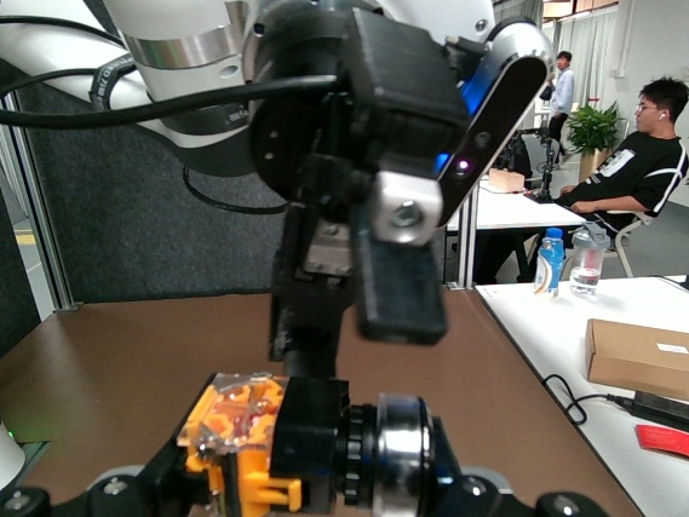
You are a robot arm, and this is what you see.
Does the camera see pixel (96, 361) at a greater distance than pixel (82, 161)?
No
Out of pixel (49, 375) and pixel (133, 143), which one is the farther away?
Pixel (133, 143)
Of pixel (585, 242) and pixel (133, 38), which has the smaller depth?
Pixel (133, 38)
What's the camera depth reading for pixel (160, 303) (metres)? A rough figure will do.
1.4 meters
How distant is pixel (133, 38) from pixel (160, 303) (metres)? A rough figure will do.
1.2 meters
